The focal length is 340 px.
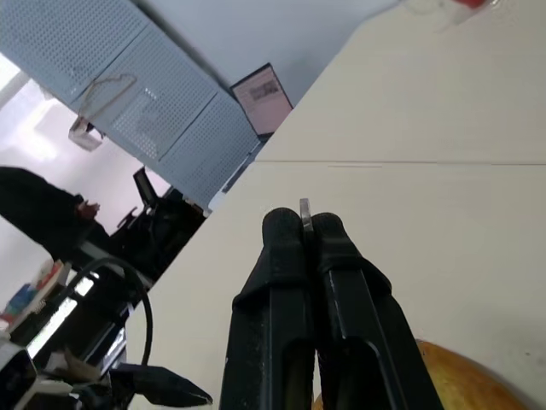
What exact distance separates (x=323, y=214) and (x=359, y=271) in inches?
1.19

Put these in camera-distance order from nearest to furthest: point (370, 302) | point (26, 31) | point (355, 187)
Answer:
point (370, 302) < point (355, 187) < point (26, 31)

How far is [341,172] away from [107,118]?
117.7 cm

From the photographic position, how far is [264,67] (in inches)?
38.82

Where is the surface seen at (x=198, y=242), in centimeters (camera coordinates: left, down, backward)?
(13.3, 7.2, -62.9)

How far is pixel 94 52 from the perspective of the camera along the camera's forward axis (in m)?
1.23

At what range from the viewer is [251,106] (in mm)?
1206

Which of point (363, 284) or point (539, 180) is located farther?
point (539, 180)

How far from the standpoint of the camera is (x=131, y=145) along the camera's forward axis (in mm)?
1343

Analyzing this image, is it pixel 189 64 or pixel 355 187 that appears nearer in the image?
pixel 355 187

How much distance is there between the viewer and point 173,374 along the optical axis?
225 mm

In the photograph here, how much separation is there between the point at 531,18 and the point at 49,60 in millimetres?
1391

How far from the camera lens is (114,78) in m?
1.28

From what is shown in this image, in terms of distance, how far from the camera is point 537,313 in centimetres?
17.1

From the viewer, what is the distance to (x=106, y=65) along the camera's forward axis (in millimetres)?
1259

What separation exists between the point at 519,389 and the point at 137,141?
1401 mm

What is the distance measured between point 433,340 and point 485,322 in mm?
31

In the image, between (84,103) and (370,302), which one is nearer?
(370,302)

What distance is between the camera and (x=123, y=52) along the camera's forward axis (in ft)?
4.18

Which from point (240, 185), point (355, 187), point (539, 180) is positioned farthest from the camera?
point (240, 185)

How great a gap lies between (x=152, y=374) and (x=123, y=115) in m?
1.28

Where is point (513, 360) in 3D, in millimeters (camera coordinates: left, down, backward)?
(-122, 78, -165)

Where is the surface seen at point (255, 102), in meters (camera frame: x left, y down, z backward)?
(0.047, -0.350, -1.165)
